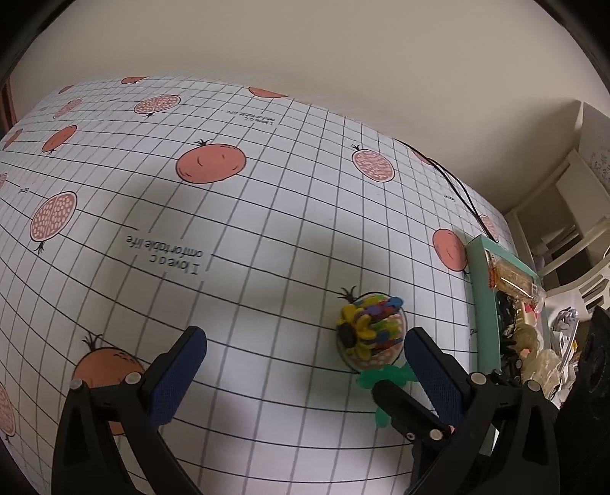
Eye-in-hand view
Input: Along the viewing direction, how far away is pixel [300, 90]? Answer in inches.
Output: About 14.0 in.
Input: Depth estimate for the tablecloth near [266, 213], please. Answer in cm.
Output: Estimated at 19.5 cm.
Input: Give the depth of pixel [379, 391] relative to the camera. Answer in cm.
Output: Roughly 11.3 cm.
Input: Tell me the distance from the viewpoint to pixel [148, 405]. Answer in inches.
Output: I'd estimate 2.1 in.
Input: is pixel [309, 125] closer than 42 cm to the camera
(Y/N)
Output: Y
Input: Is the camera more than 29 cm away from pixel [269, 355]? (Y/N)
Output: N
